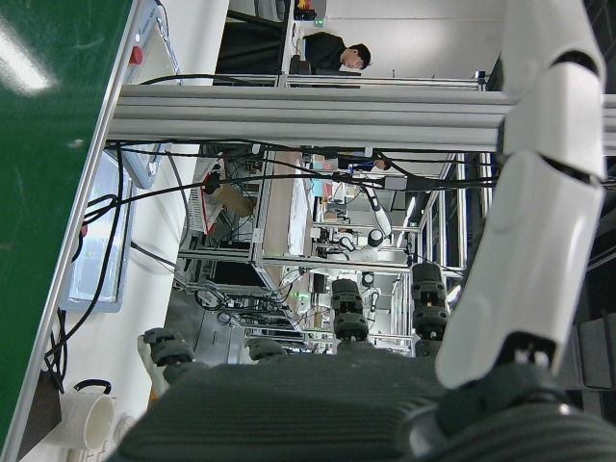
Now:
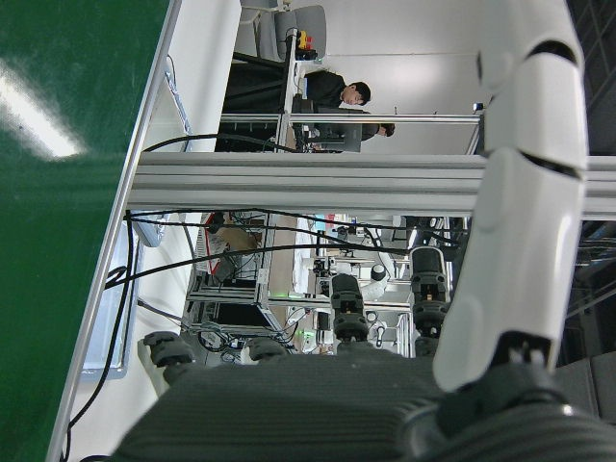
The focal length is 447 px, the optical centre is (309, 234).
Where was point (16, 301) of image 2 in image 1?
[12, 179]
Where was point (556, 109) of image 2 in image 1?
moved
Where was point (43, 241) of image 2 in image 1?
[35, 132]
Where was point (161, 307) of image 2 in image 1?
[154, 252]
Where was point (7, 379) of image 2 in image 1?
[5, 243]
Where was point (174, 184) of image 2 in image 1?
[159, 114]
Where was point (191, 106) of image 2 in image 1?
[183, 57]
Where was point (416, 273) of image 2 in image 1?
moved
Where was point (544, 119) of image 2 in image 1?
moved
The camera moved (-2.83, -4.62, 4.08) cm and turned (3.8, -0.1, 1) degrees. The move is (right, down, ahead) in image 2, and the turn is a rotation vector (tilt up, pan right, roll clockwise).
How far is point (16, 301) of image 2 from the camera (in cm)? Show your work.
Match in image 1: (12, 179)
Lens distortion: small
Corrected for the turn = (12, 179) rotated by (-3.8, 0.1, -1) degrees = (14, 214)
Shift in y = 214 − 301 = -87 px
Pixels from centre = 214 − 234 = -20 px
Depth = (focal length × move down − pixels from centre × move ahead) / shift = (447 × (-4.62) − (-20) × 4.08) / (-87) = (-2065.14 − (-81.6)) / (-87) = -1983.54 / (-87) = 22.8 cm
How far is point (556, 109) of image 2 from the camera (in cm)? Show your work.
Match in image 1: it moved, so can't triangulate
Depth ≈ 8.5 cm
